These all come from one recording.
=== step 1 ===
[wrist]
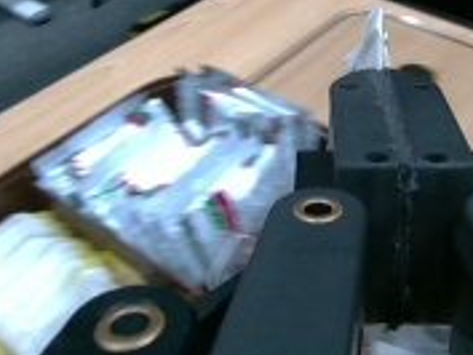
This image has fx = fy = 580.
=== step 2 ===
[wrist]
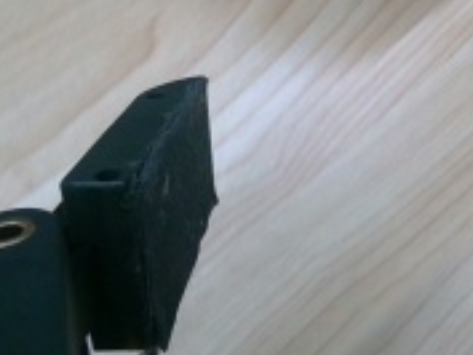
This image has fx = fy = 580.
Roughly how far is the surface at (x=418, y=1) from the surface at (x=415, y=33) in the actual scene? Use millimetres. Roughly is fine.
15

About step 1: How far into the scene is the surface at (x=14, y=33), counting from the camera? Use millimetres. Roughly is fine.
1894

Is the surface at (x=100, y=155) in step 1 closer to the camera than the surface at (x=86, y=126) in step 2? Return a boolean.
false

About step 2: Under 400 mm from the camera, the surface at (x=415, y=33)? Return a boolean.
true

